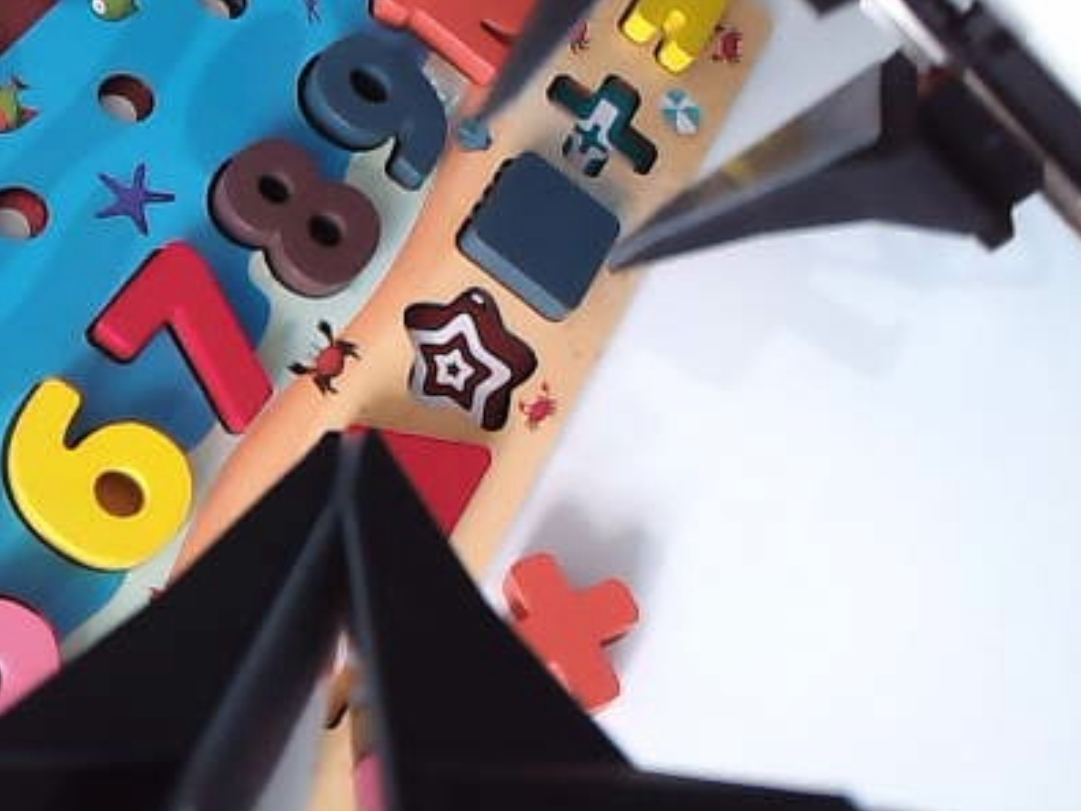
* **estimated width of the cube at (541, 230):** 37 mm
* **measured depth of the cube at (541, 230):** 328 mm
